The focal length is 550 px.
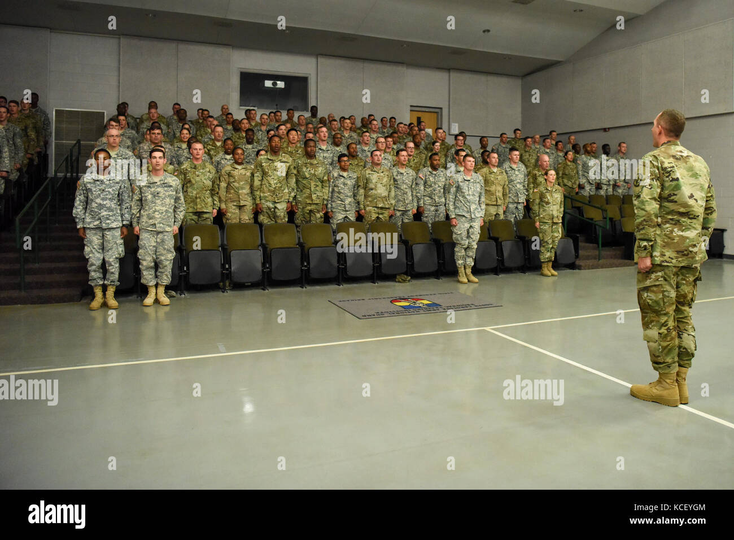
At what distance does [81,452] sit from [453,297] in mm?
4763

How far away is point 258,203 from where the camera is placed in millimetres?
7746

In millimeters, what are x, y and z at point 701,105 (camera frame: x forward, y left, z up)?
(11477, -6977, 3433)

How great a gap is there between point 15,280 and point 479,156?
35.5ft

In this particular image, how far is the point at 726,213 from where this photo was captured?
37.3ft

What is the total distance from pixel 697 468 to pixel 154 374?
307cm

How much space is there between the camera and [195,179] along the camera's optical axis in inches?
291

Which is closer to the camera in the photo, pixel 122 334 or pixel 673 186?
pixel 673 186

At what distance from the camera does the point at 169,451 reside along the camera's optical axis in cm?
245

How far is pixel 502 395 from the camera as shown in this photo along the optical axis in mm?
3197

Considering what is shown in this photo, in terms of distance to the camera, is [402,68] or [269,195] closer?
[269,195]

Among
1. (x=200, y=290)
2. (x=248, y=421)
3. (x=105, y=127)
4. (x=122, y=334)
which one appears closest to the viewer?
(x=248, y=421)

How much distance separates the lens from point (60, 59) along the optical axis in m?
12.2

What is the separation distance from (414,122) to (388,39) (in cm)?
306

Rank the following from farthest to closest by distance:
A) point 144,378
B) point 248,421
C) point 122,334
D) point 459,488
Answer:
point 122,334 → point 144,378 → point 248,421 → point 459,488

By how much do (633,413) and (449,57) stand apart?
522 inches

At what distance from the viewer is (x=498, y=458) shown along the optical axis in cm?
239

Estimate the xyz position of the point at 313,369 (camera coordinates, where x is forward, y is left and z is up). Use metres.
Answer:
(3.72, 0.36, -0.67)

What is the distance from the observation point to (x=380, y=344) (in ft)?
14.4

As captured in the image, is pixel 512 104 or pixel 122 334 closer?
pixel 122 334

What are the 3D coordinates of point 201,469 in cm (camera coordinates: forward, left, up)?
(228, 69, -82)

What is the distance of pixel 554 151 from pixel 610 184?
1.47 metres

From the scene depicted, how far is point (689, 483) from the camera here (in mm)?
2178
